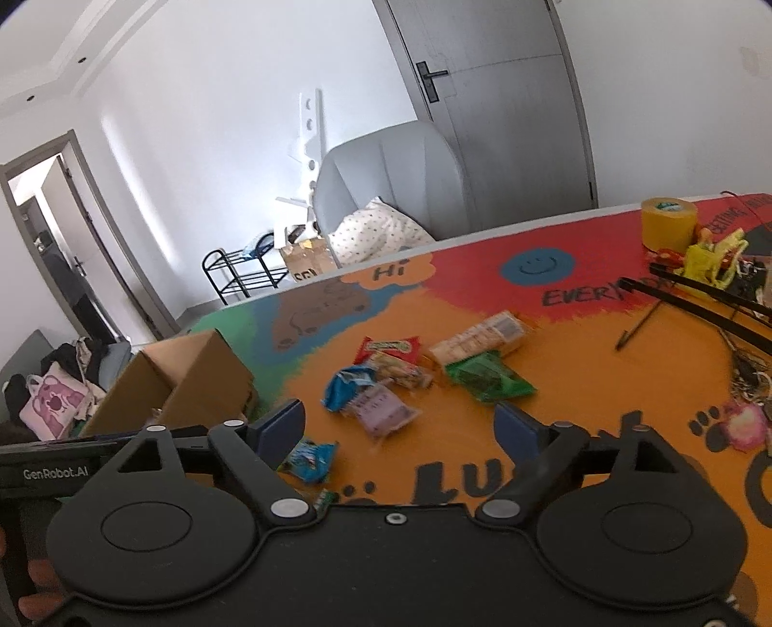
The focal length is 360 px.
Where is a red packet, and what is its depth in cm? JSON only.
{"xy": [403, 349], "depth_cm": 36.2}
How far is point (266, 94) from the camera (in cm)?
170.6
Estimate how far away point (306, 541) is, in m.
0.048
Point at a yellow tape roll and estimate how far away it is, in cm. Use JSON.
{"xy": [668, 221], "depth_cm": 32.3}
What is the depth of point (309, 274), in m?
2.003
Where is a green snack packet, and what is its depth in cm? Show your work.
Pixel: (491, 382)
Edges: (473, 396), (504, 364)
Apparent size = √((504 - 473)² + (396 - 364)²) = 45 px
True size ≈ 3.5 cm
Distance from the camera = focal length · true size / apparent size = 360 · 3.5 / 45 = 28.0 cm
